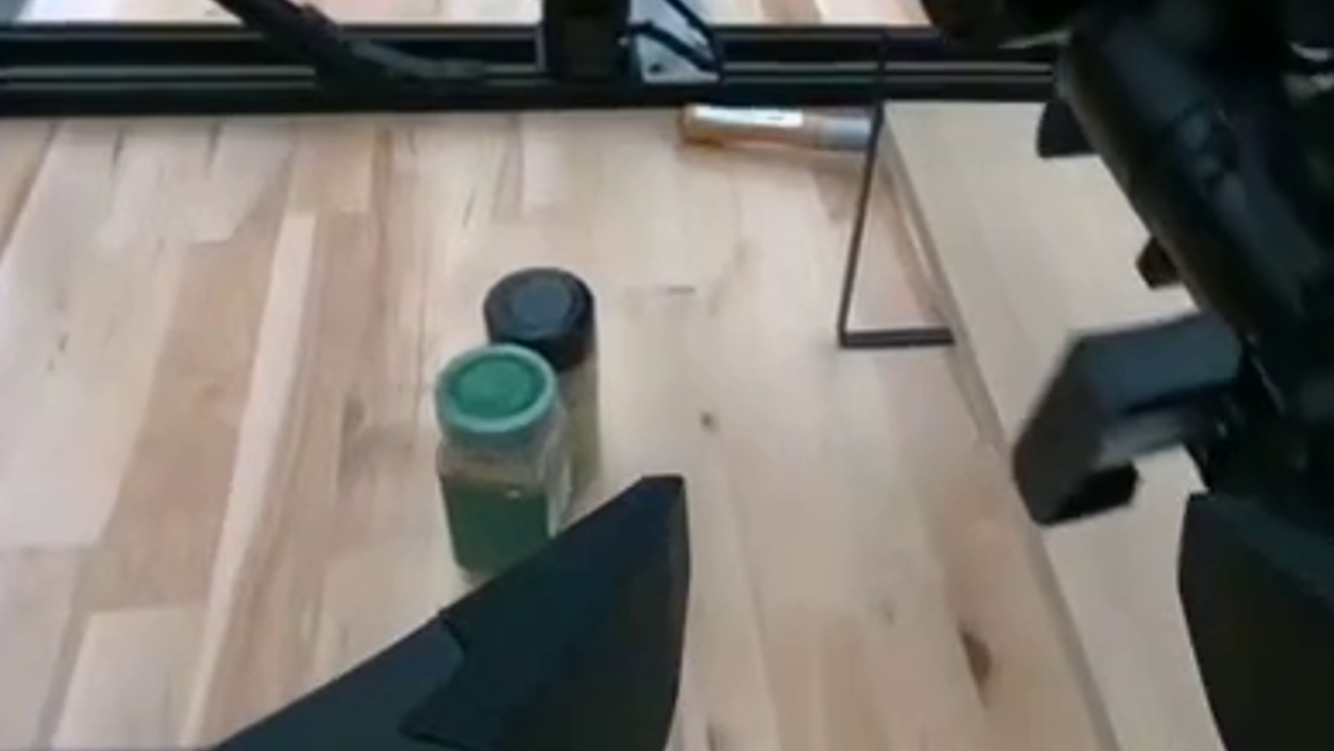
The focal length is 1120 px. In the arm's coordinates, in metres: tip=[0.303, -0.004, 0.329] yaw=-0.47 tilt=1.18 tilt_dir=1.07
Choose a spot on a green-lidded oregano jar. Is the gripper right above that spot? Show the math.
Green-lidded oregano jar: pixel (502, 409)
Going straight down, the gripper lands: below the picture
Error right in the picture ~ -0.115 m
Error up in the picture ~ 0.215 m
Picture right, in the arm's axes = (cos(yaw), sin(yaw)) = (cos(-0.47), sin(-0.47)) = (0.892, -0.453)
Picture up, in the arm's axes = (-sin(yaw), cos(yaw)) = (0.453, 0.892)
Move = error right * picture right + error up * picture up = -0.115 * (0.892, -0.453) + 0.215 * (0.453, 0.892) = (-0.005, 0.244) m
New position = tip + move = (0.303, -0.004) + (-0.005, 0.244) = (0.298, 0.240) m
Distance to move = sqrt((-0.005)**2 + 0.244**2) = 0.244 m
Lined up (within 0.02 m)? 0.244 >= 0.02, so no
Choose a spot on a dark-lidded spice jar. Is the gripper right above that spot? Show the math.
Dark-lidded spice jar: pixel (540, 303)
Going straight down, the gripper lands: below the picture
Error right in the picture ~ -0.112 m
Error up in the picture ~ 0.272 m
Picture right, in the arm's axes = (cos(yaw), sin(yaw)) = (cos(-0.47), sin(-0.47)) = (0.892, -0.453)
Picture up, in the arm's axes = (-sin(yaw), cos(yaw)) = (0.453, 0.892)
Move = error right * picture right + error up * picture up = -0.112 * (0.892, -0.453) + 0.272 * (0.453, 0.892) = (0.023, 0.293) m
New position = tip + move = (0.303, -0.004) + (0.023, 0.293) = (0.326, 0.289) m
Distance to move = sqrt(0.023**2 + 0.293**2) = 0.294 m
Lined up (within 0.02 m)? 0.294 >= 0.02, so no
